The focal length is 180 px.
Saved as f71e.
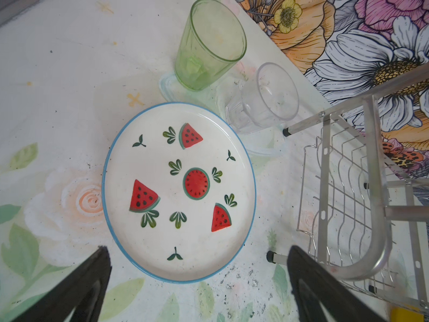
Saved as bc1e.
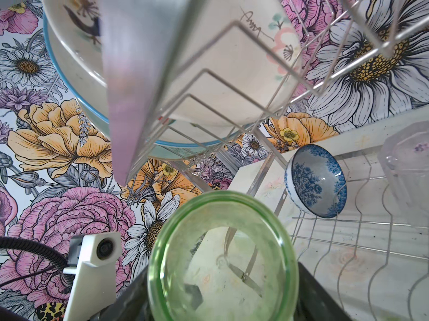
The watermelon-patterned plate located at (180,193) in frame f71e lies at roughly 9.1 inches from the camera.
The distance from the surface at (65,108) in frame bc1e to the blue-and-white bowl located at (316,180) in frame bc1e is 31.5 inches.
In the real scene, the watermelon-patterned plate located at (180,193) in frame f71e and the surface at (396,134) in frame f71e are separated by 26.1 inches, point to point.
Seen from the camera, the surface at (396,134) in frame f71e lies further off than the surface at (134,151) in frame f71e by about 13.9 inches.
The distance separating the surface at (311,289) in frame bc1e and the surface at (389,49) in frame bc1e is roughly 18.3 inches.
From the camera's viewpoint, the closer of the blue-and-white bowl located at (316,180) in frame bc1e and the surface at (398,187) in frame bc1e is the surface at (398,187) in frame bc1e.
